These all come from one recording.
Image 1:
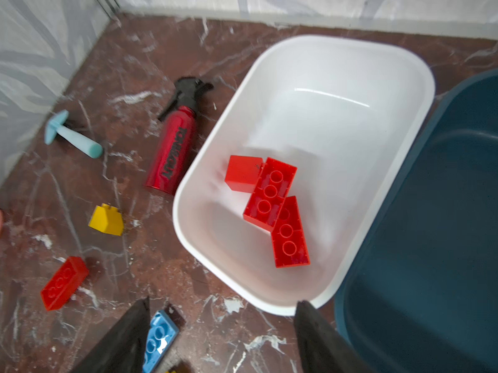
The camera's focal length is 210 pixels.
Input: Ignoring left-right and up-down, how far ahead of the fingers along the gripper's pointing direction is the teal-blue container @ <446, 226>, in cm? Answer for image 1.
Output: 9.1cm.
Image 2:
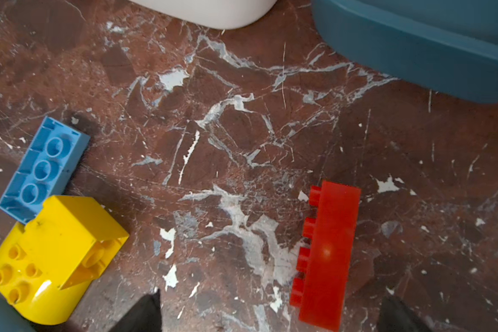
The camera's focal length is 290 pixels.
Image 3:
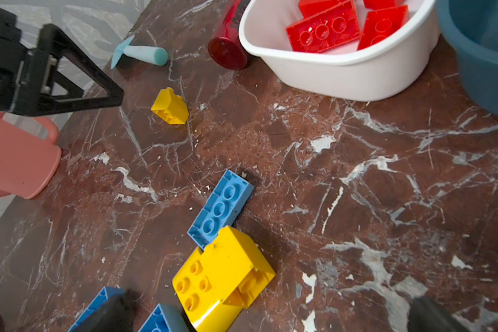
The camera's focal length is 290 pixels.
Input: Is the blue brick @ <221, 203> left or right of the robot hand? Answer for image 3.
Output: Left.
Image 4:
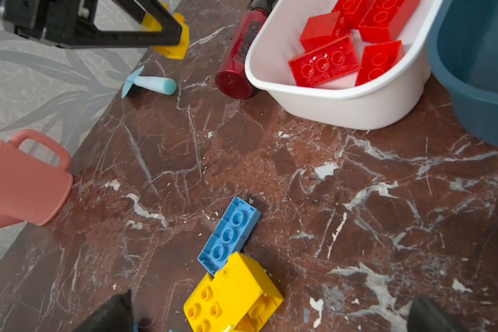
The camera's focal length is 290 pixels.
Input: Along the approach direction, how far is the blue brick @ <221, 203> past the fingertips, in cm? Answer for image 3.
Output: 14.3cm.
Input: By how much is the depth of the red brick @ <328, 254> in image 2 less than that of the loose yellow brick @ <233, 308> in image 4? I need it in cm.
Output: 6.0cm.
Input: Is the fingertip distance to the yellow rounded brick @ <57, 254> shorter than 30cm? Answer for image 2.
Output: Yes.
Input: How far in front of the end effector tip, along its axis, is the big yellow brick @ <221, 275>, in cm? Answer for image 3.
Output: 7.6cm.
